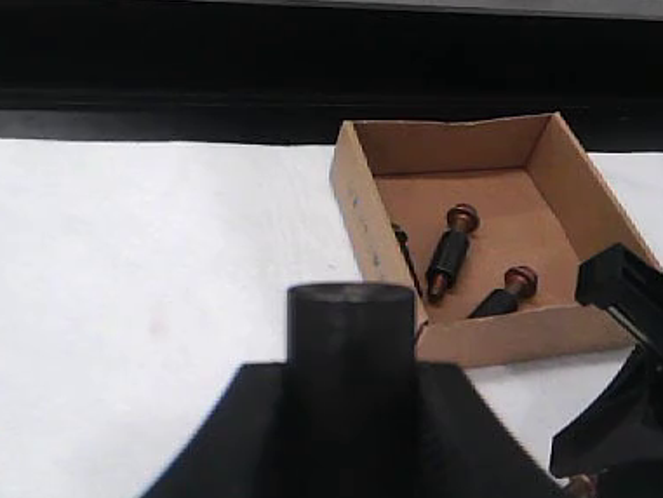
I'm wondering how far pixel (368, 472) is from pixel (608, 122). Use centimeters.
59.1 centimeters

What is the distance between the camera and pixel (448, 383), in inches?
4.3 inches

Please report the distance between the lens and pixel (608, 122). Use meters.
0.649 meters

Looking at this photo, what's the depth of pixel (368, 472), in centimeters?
10.9 centimeters

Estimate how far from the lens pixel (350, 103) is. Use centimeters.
62.8 centimeters

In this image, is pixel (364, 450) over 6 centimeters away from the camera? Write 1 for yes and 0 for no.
1

